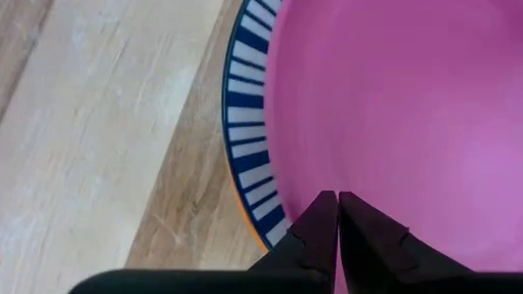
1. How long is a straight line from the fingertips to the blue-striped plate near (247, 136)? (in cm)
4.7 cm
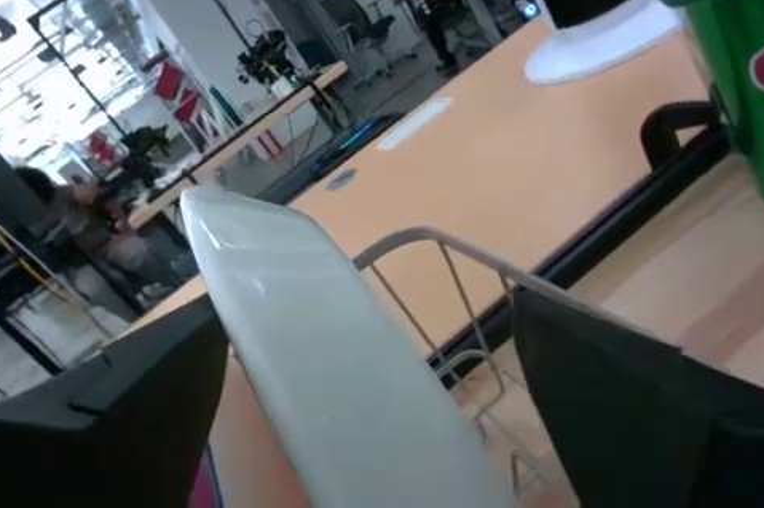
2. How long is a straight line from the fingertips to the round white plate near (322, 351)? (in cm)
1.8 cm
